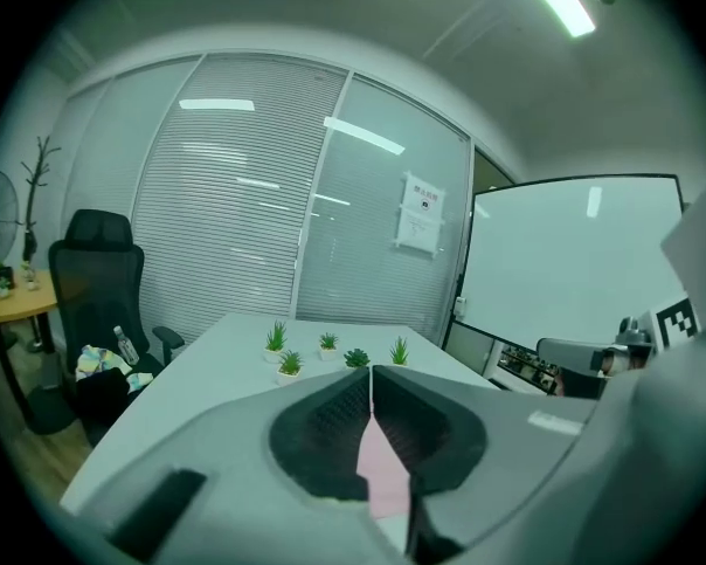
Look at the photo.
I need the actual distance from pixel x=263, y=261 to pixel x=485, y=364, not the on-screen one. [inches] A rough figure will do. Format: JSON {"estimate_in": 93}
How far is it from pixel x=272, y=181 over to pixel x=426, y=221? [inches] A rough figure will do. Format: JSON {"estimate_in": 37}
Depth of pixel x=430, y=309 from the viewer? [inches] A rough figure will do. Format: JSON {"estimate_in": 48}
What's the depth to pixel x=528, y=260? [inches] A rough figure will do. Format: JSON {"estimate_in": 26}
